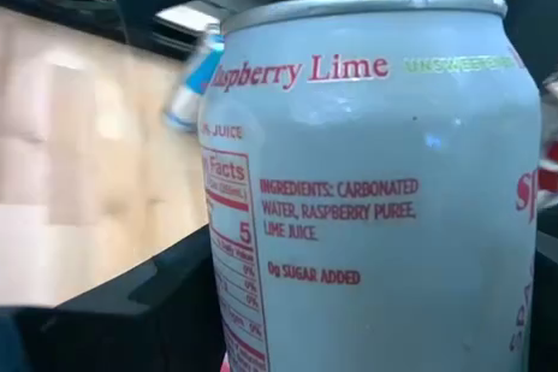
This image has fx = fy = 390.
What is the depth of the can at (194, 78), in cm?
49.0
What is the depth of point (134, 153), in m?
0.431
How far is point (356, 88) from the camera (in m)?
0.050
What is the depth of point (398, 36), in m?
0.051
